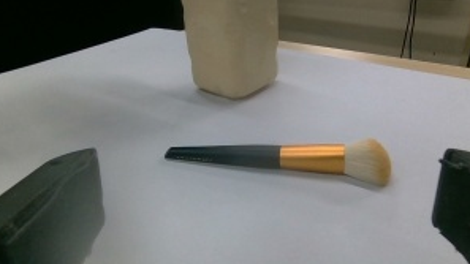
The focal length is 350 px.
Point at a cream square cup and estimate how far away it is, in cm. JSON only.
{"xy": [231, 21], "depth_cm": 32.6}
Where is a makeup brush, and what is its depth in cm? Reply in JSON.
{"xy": [360, 160], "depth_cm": 23.7}
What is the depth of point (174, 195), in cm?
24.7
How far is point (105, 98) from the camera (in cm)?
40.6
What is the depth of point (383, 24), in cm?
141.8
